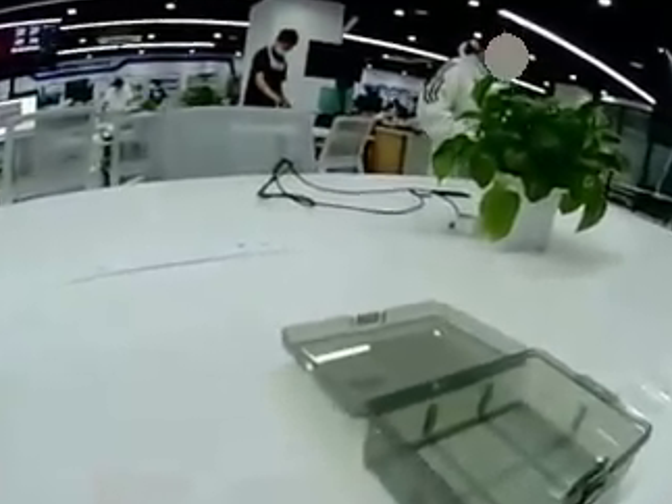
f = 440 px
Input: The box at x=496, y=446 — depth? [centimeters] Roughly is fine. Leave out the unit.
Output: 26
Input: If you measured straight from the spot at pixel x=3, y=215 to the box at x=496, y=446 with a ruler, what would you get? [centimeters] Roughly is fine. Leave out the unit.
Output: 102
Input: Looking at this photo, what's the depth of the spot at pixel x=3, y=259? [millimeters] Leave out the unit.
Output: 527
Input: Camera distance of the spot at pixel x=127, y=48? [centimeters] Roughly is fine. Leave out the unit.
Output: 529
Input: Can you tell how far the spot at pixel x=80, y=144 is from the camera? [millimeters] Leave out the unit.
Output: 1800
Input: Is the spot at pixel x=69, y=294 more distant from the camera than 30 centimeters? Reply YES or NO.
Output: YES.
